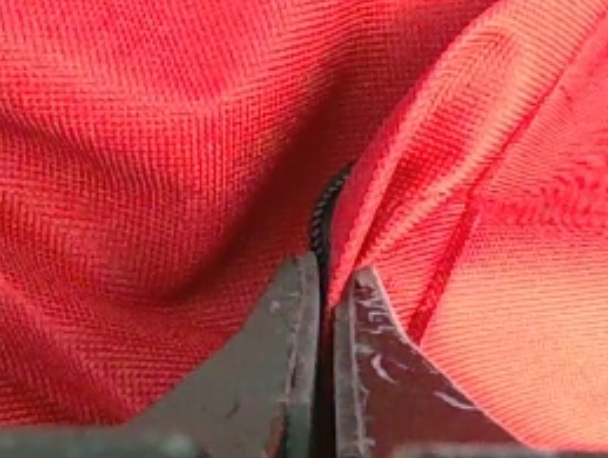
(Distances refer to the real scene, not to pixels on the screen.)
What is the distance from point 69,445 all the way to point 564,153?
165mm

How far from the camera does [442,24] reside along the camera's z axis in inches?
6.24

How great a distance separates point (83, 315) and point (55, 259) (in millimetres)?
10

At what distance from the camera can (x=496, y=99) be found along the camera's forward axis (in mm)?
151

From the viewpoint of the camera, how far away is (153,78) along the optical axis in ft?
0.443

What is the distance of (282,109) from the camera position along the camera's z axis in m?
0.143

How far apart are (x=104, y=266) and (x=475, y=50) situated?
68 millimetres

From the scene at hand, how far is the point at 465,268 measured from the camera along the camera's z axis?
6.81 inches

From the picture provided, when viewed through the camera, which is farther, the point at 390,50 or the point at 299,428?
the point at 390,50

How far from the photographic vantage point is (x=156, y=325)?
0.149 metres

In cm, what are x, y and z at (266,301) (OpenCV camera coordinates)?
(-0.5, 0.9, 12.2)

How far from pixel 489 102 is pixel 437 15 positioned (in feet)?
0.065

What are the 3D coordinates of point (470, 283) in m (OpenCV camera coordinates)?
(0.032, 0.010, 0.173)

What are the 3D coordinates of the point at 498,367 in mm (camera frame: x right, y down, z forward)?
(37, 26, 176)

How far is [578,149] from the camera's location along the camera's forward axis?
18.9cm

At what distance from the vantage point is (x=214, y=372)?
9.7cm

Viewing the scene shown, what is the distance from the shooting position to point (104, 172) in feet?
0.452

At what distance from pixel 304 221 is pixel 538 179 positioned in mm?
56

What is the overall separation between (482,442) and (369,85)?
8.5 cm
